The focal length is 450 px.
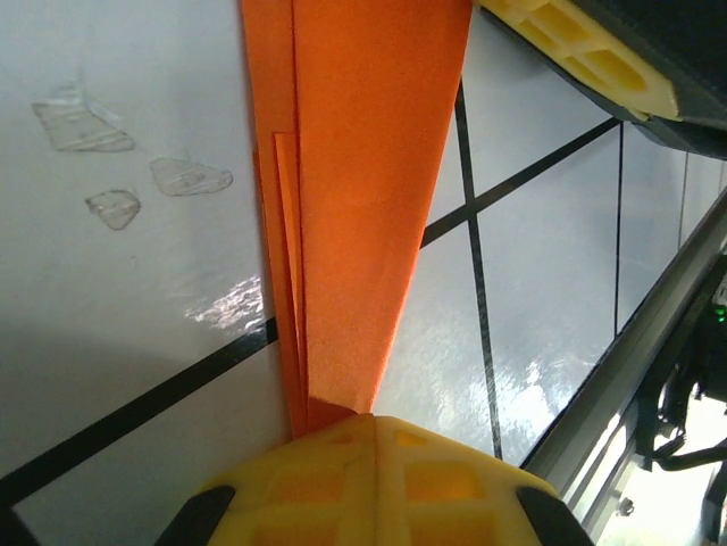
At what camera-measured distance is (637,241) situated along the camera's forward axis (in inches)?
8.13

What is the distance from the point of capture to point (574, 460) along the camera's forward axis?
0.639ft

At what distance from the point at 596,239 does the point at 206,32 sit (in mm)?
157

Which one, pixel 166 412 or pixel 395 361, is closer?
pixel 166 412

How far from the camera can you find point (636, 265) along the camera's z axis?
8.33 inches

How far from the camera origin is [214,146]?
63 millimetres

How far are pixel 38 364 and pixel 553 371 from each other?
6.15 inches

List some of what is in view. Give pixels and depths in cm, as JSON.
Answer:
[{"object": "paper", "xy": [364, 172], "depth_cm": 8.0}]

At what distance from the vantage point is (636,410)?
10.32 inches

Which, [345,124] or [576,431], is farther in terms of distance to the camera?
[576,431]

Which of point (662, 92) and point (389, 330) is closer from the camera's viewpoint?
point (662, 92)

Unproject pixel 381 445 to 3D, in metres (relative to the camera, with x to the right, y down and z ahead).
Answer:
(0.003, 0.029, 0.077)

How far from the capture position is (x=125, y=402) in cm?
6.0

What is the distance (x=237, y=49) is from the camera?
63mm

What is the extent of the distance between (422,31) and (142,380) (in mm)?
76

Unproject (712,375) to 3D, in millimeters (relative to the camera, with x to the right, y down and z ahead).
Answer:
(229, 65, 290)

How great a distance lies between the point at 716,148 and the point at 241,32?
0.09m

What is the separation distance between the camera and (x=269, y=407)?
0.08 metres
